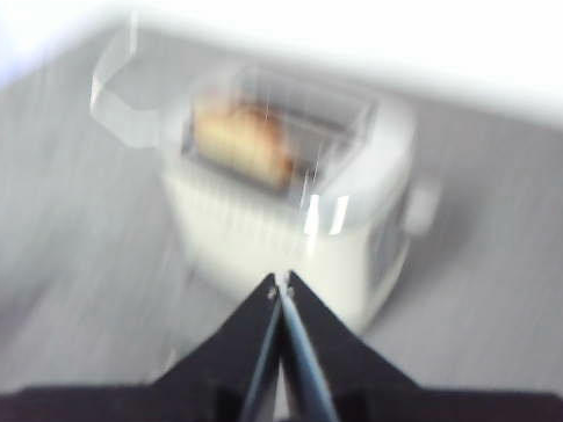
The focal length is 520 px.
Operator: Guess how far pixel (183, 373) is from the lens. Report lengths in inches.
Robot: 3.3
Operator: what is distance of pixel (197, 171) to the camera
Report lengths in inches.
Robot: 19.8
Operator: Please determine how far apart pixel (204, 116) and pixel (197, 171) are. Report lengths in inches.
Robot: 2.3
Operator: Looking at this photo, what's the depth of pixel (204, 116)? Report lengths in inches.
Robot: 20.4
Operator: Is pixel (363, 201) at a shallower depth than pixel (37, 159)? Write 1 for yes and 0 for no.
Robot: 1
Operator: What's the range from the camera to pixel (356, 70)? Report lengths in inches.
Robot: 33.2
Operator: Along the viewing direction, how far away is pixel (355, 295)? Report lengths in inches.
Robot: 19.9
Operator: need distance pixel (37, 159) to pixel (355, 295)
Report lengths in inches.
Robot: 22.1
